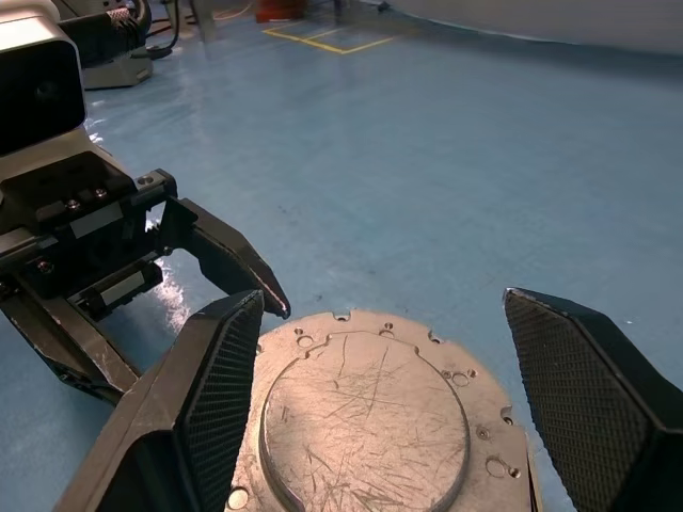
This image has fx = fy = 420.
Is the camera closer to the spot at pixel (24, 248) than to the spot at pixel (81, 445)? Yes
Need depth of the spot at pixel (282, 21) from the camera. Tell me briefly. Estimated at 0.940 m.
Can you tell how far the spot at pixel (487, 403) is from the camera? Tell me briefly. 0.102 m.
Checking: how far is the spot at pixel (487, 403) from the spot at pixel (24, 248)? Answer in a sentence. My estimate is 0.154 m.
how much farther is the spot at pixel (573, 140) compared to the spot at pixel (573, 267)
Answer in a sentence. It's 0.121 m deeper.
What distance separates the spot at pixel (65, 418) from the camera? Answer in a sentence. It's 0.181 m away.
